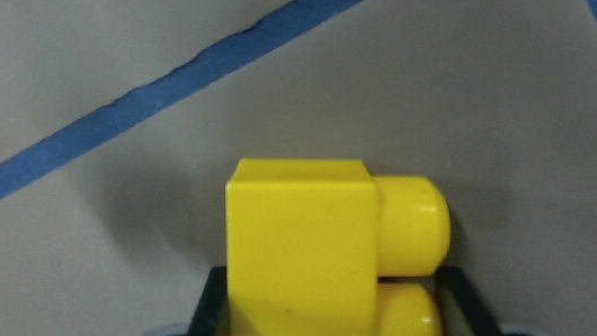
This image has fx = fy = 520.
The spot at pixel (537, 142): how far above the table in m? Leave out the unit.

0.000

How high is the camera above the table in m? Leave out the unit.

0.157

